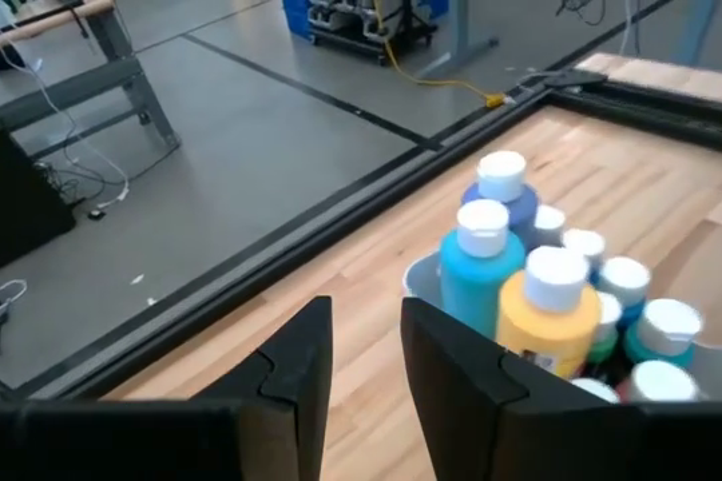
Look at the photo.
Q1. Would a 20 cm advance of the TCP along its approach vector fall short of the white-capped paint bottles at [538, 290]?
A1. no

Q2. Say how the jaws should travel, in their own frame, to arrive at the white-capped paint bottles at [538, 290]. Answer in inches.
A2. 3.6 right, 1.5 down, 3.7 forward

